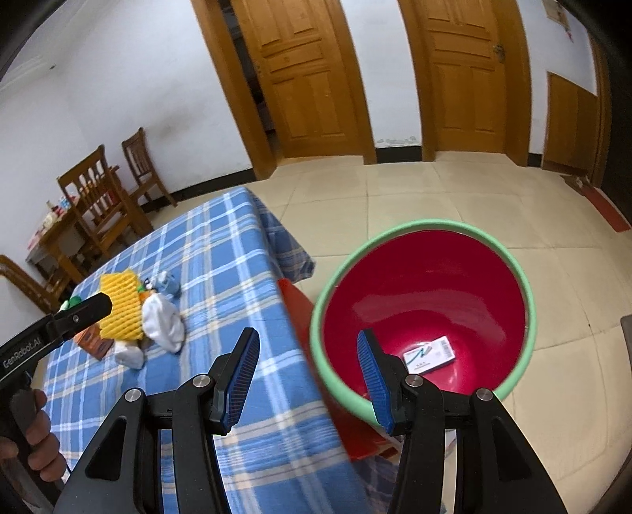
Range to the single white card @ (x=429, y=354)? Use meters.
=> roughly 0.383 m
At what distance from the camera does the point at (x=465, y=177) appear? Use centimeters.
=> roughly 128.8 cm
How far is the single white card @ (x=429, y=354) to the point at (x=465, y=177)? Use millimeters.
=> roughly 1432 mm
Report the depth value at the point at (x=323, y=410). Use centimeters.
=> roughly 15.2 cm
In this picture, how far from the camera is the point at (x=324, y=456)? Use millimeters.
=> roughly 125 mm
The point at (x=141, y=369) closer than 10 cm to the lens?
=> nope
